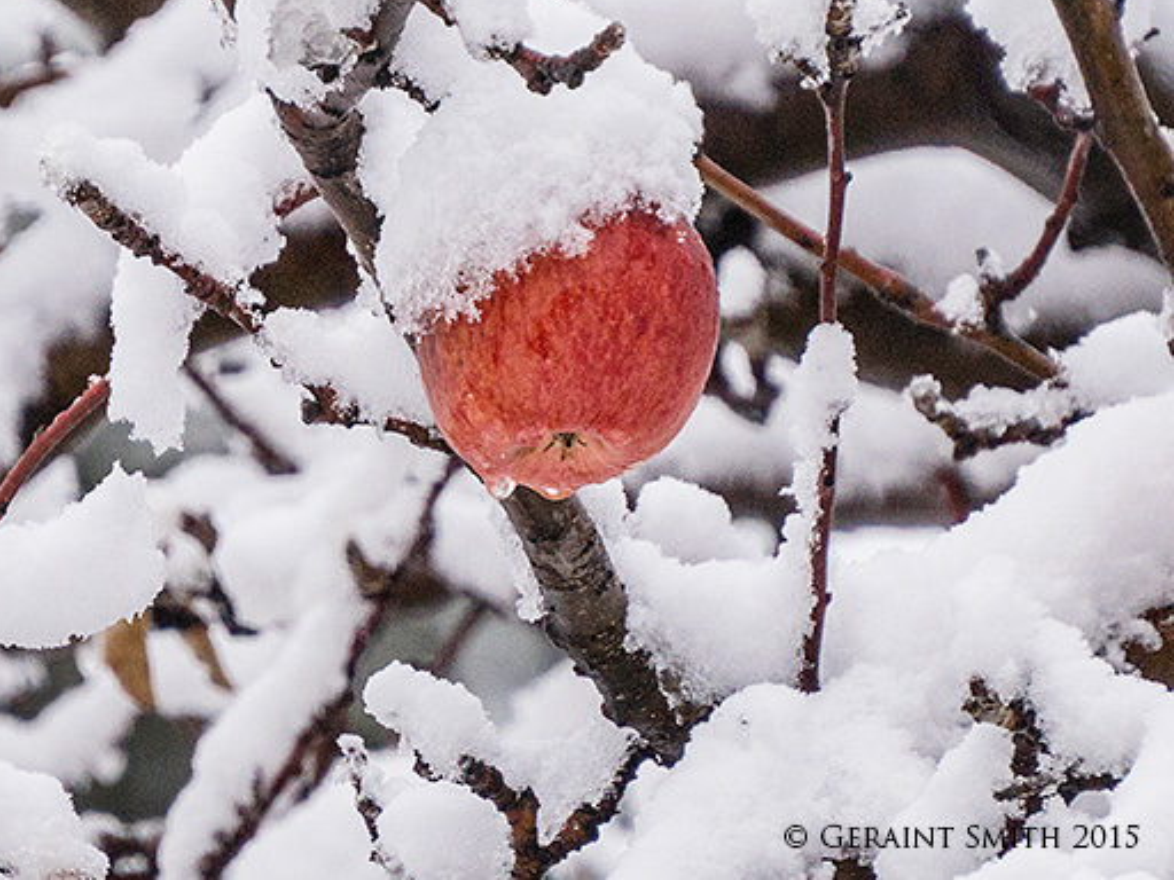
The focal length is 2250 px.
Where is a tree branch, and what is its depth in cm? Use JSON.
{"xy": [874, 276], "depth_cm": 59.1}
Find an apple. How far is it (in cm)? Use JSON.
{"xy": [578, 358], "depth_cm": 49.0}
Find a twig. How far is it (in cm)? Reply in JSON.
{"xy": [826, 303], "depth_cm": 51.4}
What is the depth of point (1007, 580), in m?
0.543
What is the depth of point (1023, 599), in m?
0.538
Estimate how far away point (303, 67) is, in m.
0.440
